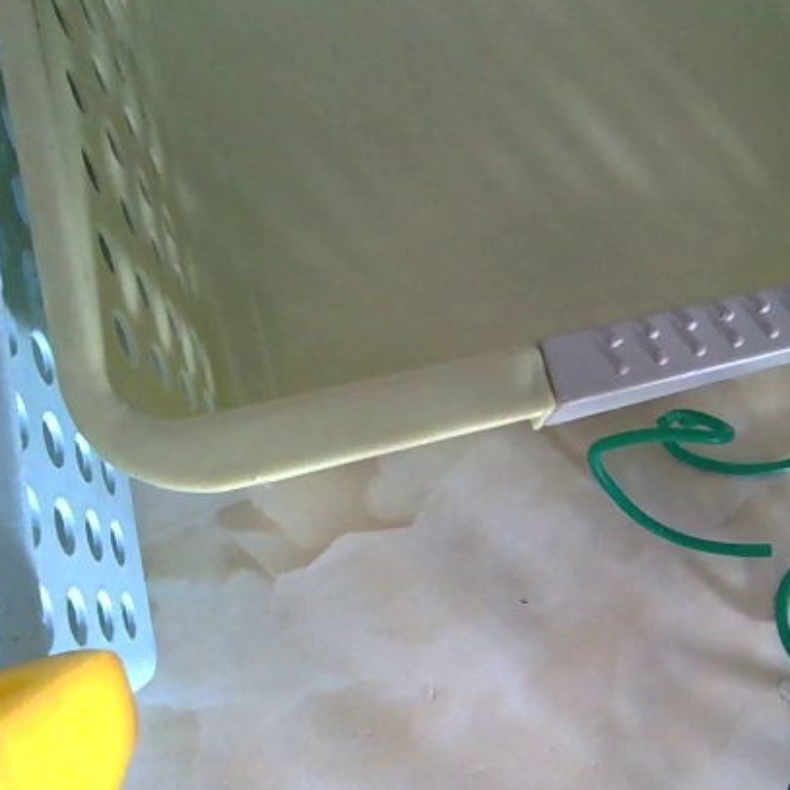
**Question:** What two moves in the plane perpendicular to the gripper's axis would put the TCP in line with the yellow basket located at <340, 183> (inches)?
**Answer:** 1.7 inches to the left, 1.5 inches up.

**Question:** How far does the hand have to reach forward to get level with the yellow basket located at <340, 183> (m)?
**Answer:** ~0.138 metres.

